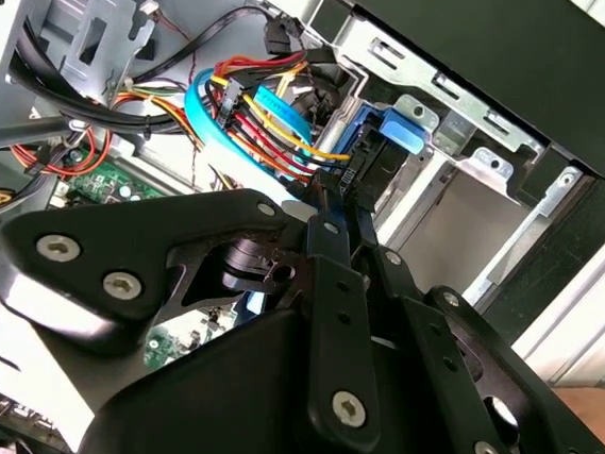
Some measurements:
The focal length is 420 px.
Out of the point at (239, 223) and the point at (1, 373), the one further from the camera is the point at (239, 223).
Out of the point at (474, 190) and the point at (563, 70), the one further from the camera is the point at (474, 190).
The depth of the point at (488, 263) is 16.5 centimeters.
